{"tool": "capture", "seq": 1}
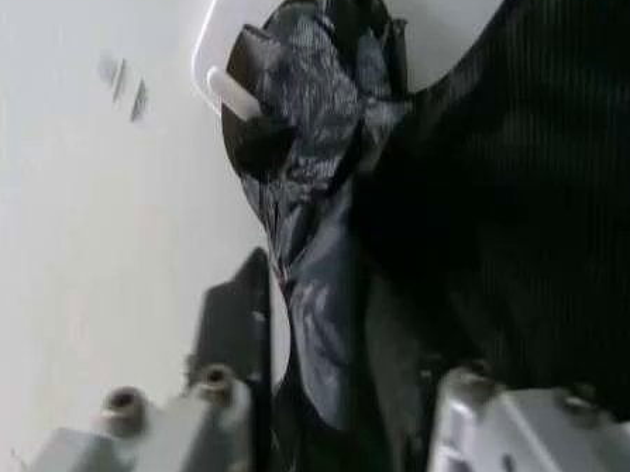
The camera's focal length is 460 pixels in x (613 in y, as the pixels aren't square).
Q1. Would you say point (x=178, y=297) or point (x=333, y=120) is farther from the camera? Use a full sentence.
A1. Between point (x=178, y=297) and point (x=333, y=120), the one lying at greater depth is point (x=178, y=297).

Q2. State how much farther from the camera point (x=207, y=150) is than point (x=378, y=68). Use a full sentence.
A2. The additional distance from the camera to point (x=207, y=150), beyond point (x=378, y=68), is 2.7 inches.

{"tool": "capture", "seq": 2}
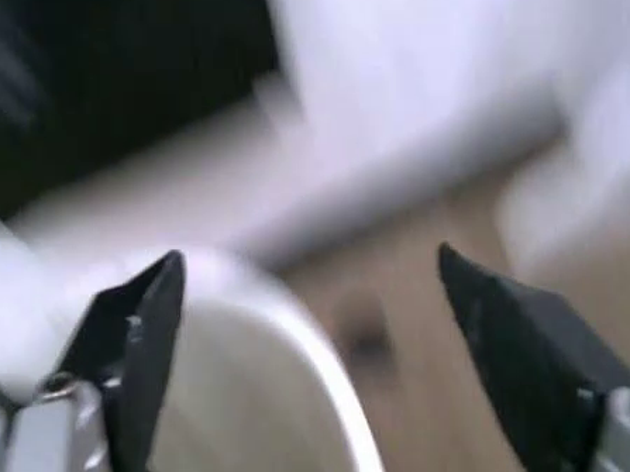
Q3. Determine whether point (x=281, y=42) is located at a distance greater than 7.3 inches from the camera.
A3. Yes.

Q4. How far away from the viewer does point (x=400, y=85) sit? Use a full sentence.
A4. The distance from the camera to point (x=400, y=85) is 21.4 inches.

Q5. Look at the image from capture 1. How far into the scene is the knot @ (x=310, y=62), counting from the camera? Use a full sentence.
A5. The knot @ (x=310, y=62) is at a depth of 5.4 inches.

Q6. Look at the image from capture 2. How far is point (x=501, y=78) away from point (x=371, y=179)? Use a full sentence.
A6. Measured point to point, point (x=501, y=78) and point (x=371, y=179) are 7.0 inches apart.

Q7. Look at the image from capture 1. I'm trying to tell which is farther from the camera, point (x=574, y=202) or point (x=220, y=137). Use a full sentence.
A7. In terms of distance to the camera, between point (x=574, y=202) and point (x=220, y=137) the larger belongs to point (x=220, y=137).

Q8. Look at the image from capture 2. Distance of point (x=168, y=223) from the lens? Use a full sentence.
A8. The scene depth at point (x=168, y=223) is 20.7 inches.

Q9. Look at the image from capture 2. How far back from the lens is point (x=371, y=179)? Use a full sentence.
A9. Point (x=371, y=179) has a depth from the camera of 23.8 inches.

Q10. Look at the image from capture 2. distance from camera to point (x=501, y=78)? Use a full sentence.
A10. In camera coordinates, point (x=501, y=78) has a depth of 23.1 inches.

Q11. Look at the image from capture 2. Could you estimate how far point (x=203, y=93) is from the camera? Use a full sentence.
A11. By my estimate, point (x=203, y=93) is 16.0 inches from the camera.

